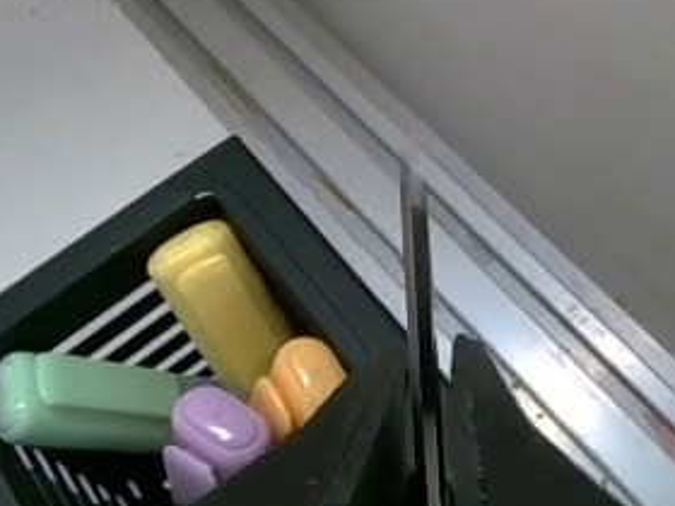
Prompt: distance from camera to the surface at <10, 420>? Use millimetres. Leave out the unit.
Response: 231

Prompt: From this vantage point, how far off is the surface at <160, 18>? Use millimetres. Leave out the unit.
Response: 482

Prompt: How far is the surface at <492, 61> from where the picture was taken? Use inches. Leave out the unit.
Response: 14.6

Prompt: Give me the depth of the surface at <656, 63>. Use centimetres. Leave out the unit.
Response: 28.9

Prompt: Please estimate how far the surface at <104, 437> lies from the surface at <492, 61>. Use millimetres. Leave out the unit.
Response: 211

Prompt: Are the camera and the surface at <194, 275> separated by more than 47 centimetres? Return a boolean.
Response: false

